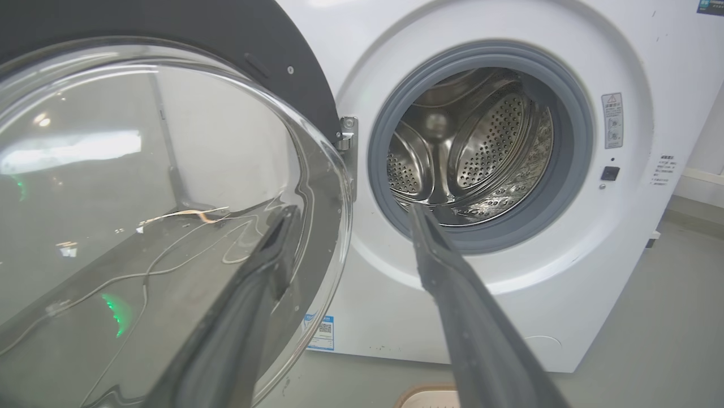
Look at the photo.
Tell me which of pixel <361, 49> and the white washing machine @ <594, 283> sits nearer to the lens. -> pixel <361, 49>
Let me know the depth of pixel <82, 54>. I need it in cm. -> 15.6
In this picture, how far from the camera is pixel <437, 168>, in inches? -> 33.2
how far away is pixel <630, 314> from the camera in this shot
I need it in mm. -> 770
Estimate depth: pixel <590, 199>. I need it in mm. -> 441
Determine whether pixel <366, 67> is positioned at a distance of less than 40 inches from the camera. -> Yep
